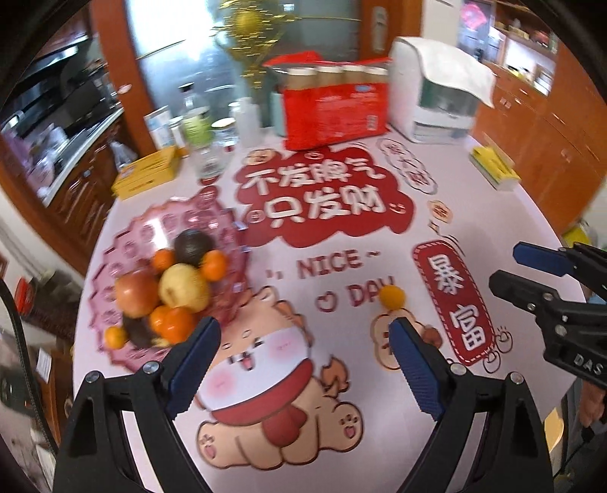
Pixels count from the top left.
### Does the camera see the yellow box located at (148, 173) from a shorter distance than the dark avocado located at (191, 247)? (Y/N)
N

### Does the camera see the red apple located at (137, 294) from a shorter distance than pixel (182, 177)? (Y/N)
Y

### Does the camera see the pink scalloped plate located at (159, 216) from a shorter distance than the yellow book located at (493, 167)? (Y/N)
Y

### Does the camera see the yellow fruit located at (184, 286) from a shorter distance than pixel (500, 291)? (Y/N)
N

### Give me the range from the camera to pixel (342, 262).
34 cm

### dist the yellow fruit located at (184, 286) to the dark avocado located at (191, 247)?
6 cm

